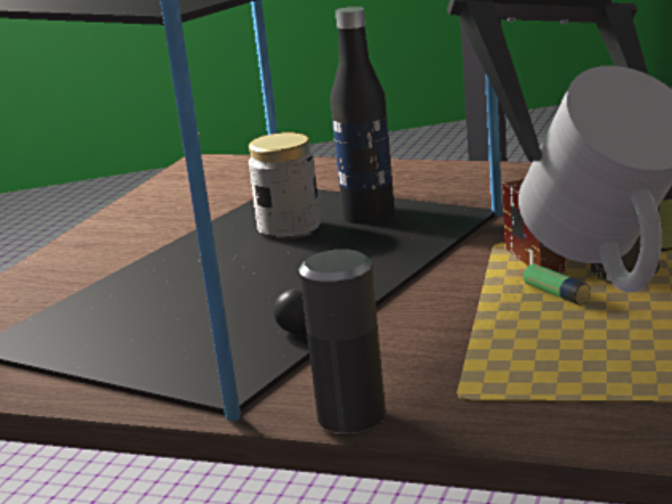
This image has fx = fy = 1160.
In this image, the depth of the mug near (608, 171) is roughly 55.6 centimeters.
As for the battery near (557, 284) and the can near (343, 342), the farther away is the battery.
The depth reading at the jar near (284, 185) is 124.1 centimeters.
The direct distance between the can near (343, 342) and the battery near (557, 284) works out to 29.1 centimeters.
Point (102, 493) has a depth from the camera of 196.6 centimeters.
